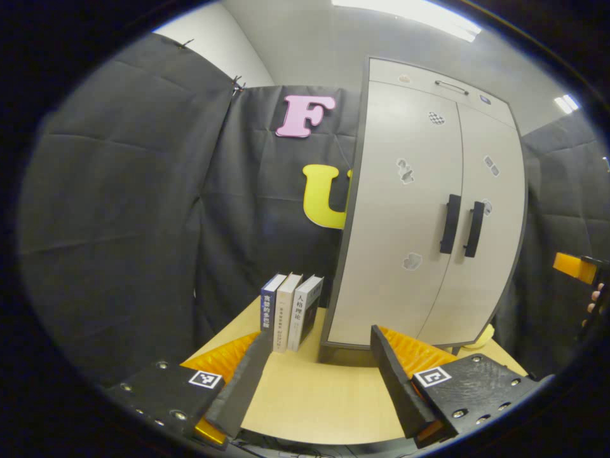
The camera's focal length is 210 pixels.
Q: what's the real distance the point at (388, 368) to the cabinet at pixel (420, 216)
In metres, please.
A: 0.408
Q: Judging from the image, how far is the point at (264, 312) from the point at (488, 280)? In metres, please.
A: 0.672
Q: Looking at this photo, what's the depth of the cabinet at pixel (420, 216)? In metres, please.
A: 0.410
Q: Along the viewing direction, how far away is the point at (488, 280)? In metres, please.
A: 0.392
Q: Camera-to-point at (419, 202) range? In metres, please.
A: 0.408
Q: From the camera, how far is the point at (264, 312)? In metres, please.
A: 0.531
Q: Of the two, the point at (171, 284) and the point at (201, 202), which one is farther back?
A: point at (201, 202)
